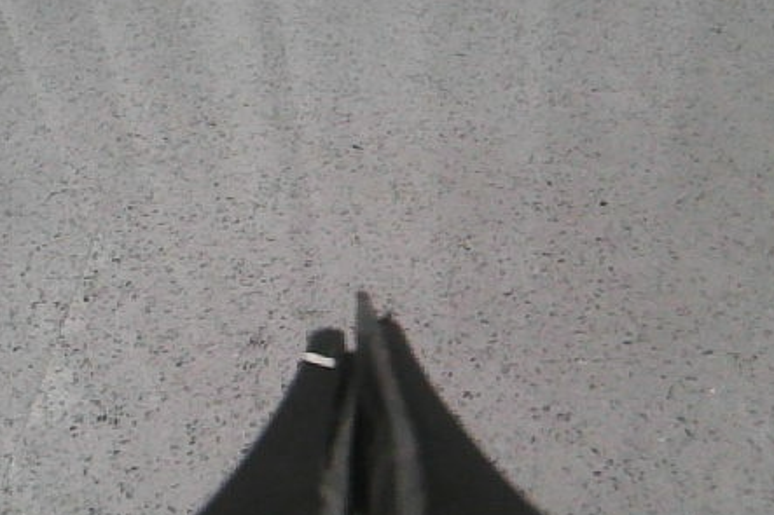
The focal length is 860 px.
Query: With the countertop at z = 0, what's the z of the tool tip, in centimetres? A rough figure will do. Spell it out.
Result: seventeen centimetres
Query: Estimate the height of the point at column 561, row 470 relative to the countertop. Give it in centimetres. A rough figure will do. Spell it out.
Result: zero centimetres
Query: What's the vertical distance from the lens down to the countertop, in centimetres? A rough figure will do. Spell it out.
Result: twenty-six centimetres
